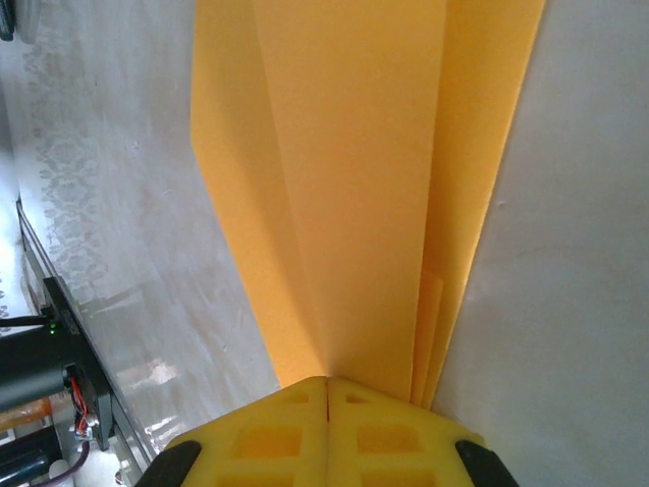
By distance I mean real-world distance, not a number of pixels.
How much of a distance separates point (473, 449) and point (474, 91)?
5.4cm

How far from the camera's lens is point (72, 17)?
0.208 m

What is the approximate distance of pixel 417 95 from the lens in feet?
0.218

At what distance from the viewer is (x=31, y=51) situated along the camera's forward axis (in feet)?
1.006

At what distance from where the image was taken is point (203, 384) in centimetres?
15.9

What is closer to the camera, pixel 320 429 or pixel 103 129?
pixel 320 429

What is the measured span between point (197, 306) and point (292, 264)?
6.7 cm

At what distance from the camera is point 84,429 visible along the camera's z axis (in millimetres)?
353

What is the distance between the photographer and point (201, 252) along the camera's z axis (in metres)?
0.140

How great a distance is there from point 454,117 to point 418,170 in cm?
1.1

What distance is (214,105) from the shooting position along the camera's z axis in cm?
11.3

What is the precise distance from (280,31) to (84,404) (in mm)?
366

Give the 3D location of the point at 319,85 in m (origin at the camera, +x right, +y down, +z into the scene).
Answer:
(-0.001, -0.032, 0.082)

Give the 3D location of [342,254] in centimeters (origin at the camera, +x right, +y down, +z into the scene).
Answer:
(0.4, 0.2, 8.5)

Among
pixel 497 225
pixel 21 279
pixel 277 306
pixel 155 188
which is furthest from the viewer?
pixel 21 279

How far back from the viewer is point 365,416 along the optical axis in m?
0.072

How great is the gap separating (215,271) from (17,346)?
299mm

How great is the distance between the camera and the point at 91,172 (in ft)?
0.766

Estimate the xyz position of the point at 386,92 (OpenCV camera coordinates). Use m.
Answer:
(0.011, -0.027, 0.071)

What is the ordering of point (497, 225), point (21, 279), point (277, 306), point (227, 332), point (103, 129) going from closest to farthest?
point (497, 225) < point (277, 306) < point (227, 332) < point (103, 129) < point (21, 279)

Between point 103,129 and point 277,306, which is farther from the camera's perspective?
point 103,129

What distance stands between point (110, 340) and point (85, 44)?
182mm

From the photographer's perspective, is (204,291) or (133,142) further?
(133,142)
